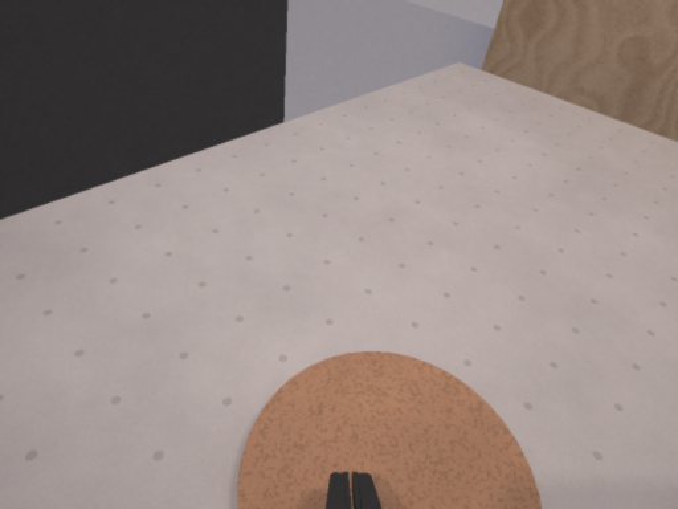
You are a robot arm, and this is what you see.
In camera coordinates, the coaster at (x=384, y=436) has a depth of 15.2 centimetres.
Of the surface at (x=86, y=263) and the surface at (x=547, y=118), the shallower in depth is the surface at (x=86, y=263).
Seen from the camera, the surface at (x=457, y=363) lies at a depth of 18.3 centimetres.
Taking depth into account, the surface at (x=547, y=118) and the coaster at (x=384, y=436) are 35.3 centimetres apart.
